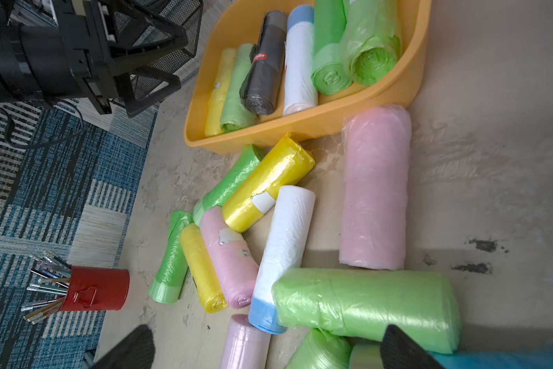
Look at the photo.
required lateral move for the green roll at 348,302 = right
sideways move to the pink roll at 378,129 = right: 10 centimetres
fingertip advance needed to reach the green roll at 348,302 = 7 centimetres
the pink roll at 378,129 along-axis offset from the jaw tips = 15 centimetres
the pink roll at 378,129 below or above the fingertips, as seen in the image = above
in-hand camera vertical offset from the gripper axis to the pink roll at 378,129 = up: 5 centimetres
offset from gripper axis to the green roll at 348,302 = right: 6 centimetres and down: 6 centimetres
